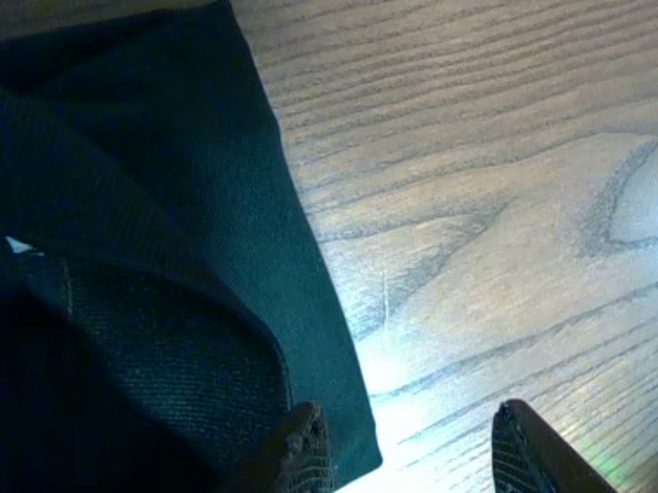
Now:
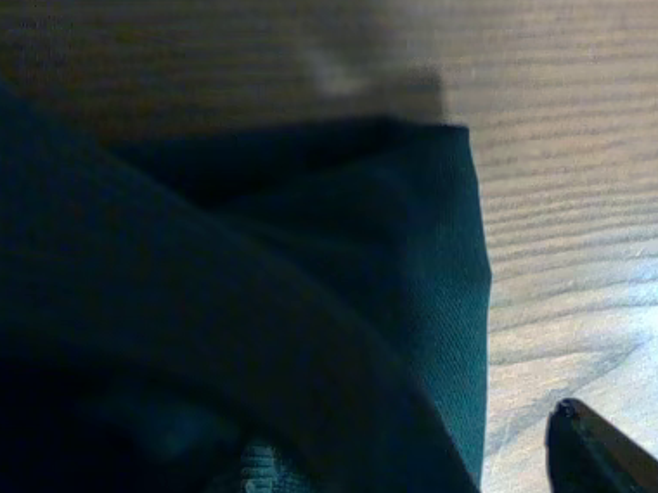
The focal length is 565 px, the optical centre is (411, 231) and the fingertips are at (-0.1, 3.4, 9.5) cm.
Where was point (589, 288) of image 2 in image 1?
[431, 152]
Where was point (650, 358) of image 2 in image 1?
[523, 216]
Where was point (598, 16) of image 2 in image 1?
out of view
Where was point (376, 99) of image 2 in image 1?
out of view
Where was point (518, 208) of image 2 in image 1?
[328, 82]
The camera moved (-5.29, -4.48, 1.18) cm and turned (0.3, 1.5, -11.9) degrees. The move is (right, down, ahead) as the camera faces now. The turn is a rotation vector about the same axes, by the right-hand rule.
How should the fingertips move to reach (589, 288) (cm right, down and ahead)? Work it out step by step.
In image 1: (431, 152)
Lens distortion: small
With the camera's turn undone = (431, 152) rotated by (-0.3, -1.5, 11.9) degrees = (432, 159)
Parallax in x = 432 - 589 = -157 px
Pixels from centre = 432 - 411 = 21 px
Depth = (focal length * move right - pixels from centre * move ahead) / parallax = (565 * (-5.29) - 21 * 1.18) / (-157) = (-2988.85 - 24.78) / (-157) = -3013.63 / (-157) = 19.2 cm
Right of the camera = (x - centre x) * depth / focal length = (589 - 411) * 19.2 / 565 = 6.0 cm
Down from the camera = (y - centre y) * depth / focal length = (288 - 231) * 19.2 / 565 = 1.9 cm
Offset = (right, down, depth) - fingertips = (6.0, 1.9, 19.2) - (-0.1, 3.4, 9.5) = (6.1, -1.5, 9.7) cm
Between the fingers? no
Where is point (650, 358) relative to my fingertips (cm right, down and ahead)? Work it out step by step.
In image 1: (523, 216)
Lens distortion: small
With the camera's turn undone = (523, 216) rotated by (-0.3, -1.5, 11.9) degrees = (508, 241)
Parallax in x = 508 - 650 = -142 px
Pixels from centre = 508 - 411 = 97 px
Depth = (focal length * move right - pixels from centre * move ahead) / parallax = (565 * (-5.29) - 97 * 1.18) / (-142) = (-2988.85 - 114.46) / (-142) = -3103.31 / (-142) = 21.9 cm
Right of the camera = (x - centre x) * depth / focal length = (650 - 411) * 21.9 / 565 = 9.3 cm
Down from the camera = (y - centre y) * depth / focal length = (358 - 231) * 21.9 / 565 = 4.9 cm
Offset = (right, down, depth) - fingertips = (9.3, 4.9, 21.9) - (-0.1, 3.4, 9.5) = (9.4, 1.5, 12.4) cm
Between the fingers? no
